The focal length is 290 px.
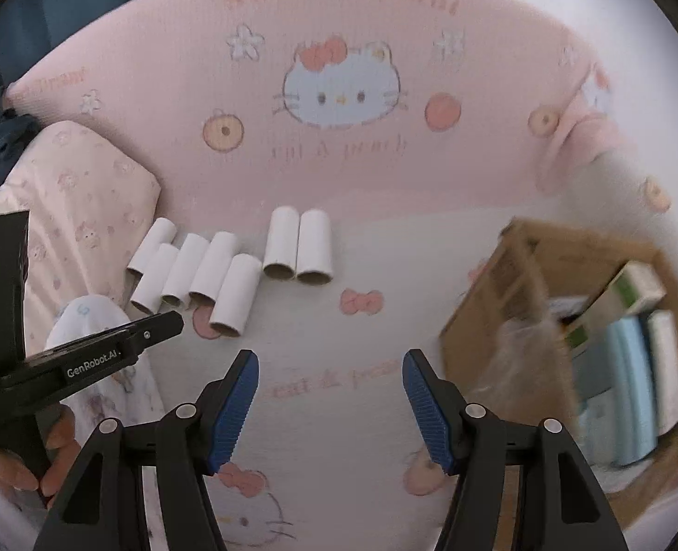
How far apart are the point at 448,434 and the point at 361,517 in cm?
27.2

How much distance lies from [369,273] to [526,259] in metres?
0.243

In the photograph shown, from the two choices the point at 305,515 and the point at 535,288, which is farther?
the point at 305,515

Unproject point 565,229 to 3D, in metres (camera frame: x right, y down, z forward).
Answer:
(0.181, -0.036, 0.172)

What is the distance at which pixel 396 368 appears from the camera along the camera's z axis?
0.313 metres

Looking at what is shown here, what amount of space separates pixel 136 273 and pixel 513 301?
1.361 ft

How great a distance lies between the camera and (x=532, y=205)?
1.180 ft

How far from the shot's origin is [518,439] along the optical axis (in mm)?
65

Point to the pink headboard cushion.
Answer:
(326,151)

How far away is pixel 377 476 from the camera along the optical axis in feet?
0.830

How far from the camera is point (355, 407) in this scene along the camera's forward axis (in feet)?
0.987

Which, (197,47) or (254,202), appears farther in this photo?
(254,202)

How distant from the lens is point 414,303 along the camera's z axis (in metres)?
0.347

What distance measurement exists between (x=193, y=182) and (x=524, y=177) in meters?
0.518

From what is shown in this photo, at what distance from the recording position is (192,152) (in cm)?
33.1

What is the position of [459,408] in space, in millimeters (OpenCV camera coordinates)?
(39, 42, 79)

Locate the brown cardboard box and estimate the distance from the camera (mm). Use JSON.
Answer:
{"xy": [480, 337], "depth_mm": 213}

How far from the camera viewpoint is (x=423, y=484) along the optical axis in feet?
0.771

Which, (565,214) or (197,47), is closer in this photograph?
(197,47)

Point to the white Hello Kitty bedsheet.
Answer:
(326,328)
